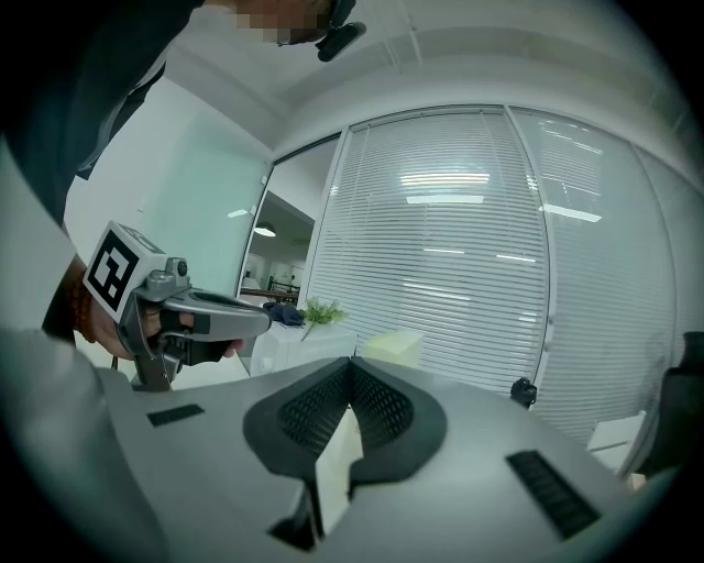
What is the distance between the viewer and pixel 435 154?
684 millimetres

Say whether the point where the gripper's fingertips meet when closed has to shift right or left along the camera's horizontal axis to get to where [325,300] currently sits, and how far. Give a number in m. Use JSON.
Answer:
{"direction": "left", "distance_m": 0.131}

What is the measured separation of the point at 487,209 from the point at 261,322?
2.725 ft

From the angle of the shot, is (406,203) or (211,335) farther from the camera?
(406,203)

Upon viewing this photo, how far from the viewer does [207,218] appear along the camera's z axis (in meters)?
0.986

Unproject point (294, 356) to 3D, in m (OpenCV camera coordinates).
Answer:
(-0.142, 0.189, 0.365)

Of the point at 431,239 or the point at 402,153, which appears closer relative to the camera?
the point at 431,239

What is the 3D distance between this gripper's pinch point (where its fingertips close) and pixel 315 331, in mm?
396

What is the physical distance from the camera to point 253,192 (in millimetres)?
1264

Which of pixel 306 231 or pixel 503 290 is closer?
pixel 503 290

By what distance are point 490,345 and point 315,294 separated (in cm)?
79.8

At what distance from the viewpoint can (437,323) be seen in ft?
1.900

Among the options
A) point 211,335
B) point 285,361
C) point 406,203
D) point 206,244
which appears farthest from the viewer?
point 206,244

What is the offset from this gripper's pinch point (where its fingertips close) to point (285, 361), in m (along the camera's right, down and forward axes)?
(-0.151, 0.141, 0.242)

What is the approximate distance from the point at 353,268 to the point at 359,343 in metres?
0.341

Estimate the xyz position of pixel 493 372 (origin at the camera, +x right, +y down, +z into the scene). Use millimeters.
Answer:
(513, 343, 446)

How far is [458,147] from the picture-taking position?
629 mm

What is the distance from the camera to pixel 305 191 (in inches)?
77.69

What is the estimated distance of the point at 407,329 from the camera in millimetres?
623

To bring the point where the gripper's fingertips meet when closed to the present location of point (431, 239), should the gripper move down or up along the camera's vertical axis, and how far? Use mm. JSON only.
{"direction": "up", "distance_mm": 218}

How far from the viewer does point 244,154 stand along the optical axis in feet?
3.598

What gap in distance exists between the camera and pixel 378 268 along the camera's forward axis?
72.1 cm

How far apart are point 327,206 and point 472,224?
28.95 inches

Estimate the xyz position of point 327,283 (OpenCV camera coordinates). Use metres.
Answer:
(-0.128, 0.023, 0.817)

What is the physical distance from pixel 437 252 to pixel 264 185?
157.4 centimetres

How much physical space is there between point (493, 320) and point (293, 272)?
3423 millimetres

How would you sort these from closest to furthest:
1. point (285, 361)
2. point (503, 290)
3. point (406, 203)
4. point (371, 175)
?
1. point (285, 361)
2. point (503, 290)
3. point (406, 203)
4. point (371, 175)
